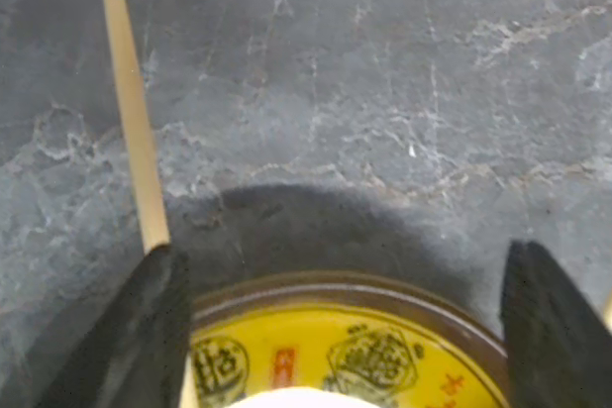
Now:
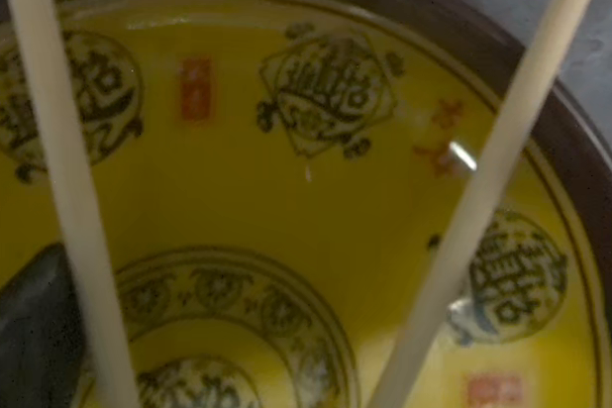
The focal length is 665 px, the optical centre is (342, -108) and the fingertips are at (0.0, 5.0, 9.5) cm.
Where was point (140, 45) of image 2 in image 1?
[250, 340]
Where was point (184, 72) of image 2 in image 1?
[277, 358]
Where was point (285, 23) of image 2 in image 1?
[346, 323]
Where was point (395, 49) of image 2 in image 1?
[418, 340]
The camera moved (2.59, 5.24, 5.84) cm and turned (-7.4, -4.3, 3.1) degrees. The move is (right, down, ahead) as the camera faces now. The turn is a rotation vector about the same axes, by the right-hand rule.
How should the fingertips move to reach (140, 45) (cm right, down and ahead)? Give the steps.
Same point in image 1: (250, 340)
Lens distortion: small
Without the rotation = (250, 340) rotated by (7.4, 4.3, -3.1) degrees = (325, 225)
Parallax in x = 325 - 140 = 185 px
Pixels from centre = 325 - 342 = -17 px
Depth = (focal length × move right - pixels from centre × move ahead) / parallax = (665 × 2.59 - (-17) × 5.84) / 185 = (1722.35 - (-99.28)) / 185 = 1821.63 / 185 = 9.8 cm
Right of the camera ≈ -3.0 cm
Down from the camera ≈ 2.1 cm
Offset = (right, down, depth) - fingertips = (-3.0, 2.1, 9.8) - (0.0, 5.0, 9.5) = (-3.0, -2.9, 0.3) cm
Would the fingertips close on that exact spot? no
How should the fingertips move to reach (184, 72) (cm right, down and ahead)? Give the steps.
Same point in image 1: (277, 358)
Lens distortion: small, but non-square pixels can throw off triangulation
Depth ≈ 10.3 cm
Right of the camera ≈ -2.4 cm
Down from the camera ≈ 2.6 cm
Offset = (right, down, depth) - fingertips = (-2.4, 2.6, 10.3) - (0.0, 5.0, 9.5) = (-2.4, -2.4, 0.8) cm
Would the fingertips close on that exact spot? no
